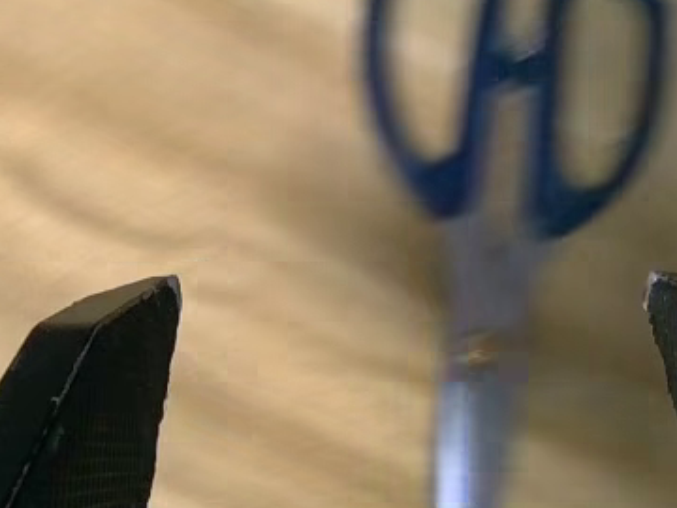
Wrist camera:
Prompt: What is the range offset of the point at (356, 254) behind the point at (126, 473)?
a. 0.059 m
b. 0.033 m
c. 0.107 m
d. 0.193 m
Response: c.

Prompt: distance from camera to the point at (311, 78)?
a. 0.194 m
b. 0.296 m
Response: a.

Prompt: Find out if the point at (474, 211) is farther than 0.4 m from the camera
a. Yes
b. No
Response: b.

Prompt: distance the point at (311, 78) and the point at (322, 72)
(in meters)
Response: 0.003 m

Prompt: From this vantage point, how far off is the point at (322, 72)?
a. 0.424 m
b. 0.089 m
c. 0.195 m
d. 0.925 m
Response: c.

